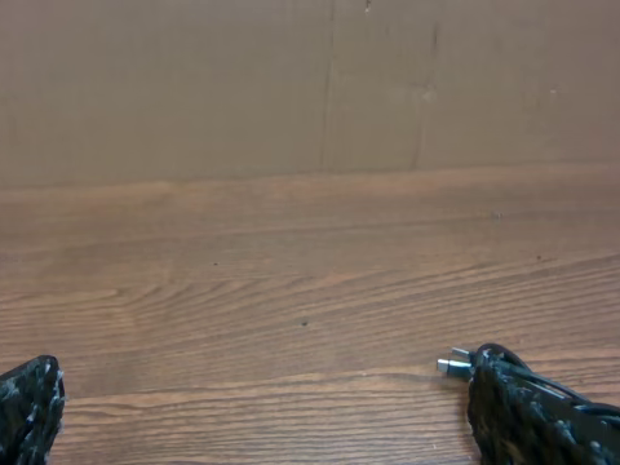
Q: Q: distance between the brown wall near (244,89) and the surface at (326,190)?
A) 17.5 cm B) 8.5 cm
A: A
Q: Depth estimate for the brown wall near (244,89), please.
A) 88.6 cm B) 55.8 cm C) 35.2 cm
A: B
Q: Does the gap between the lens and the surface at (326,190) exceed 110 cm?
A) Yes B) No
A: B
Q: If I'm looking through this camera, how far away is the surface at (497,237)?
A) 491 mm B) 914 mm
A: A
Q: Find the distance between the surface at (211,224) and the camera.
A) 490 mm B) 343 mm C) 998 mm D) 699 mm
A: A
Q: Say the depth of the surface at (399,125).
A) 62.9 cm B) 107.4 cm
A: A
